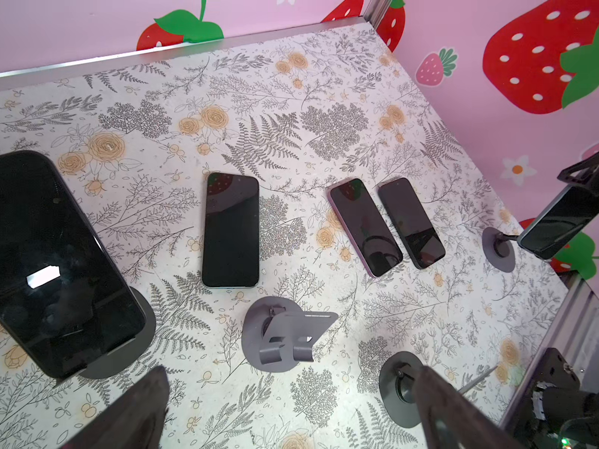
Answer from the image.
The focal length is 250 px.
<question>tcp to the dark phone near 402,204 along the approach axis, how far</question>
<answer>Looks like 331 millimeters.</answer>
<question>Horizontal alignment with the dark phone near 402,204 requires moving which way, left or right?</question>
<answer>Going by the photo, right.</answer>
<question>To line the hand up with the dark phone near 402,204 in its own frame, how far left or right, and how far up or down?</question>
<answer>Move the gripper 179 millimeters right and 62 millimeters down.</answer>
